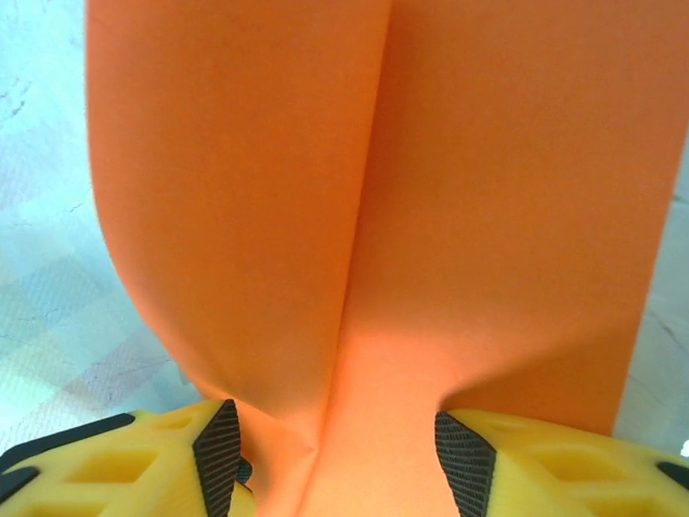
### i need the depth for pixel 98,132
Approximately 0.090 metres.

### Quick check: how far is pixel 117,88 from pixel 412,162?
Approximately 0.060 metres.

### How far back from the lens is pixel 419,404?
Approximately 0.088 metres.

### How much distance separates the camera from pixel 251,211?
Approximately 0.081 metres.

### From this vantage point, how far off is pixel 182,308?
Approximately 0.102 metres.

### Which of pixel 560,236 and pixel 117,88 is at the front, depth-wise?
Pixel 560,236.

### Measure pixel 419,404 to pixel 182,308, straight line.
Approximately 0.059 metres.

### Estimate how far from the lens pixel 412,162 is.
Approximately 0.064 metres.

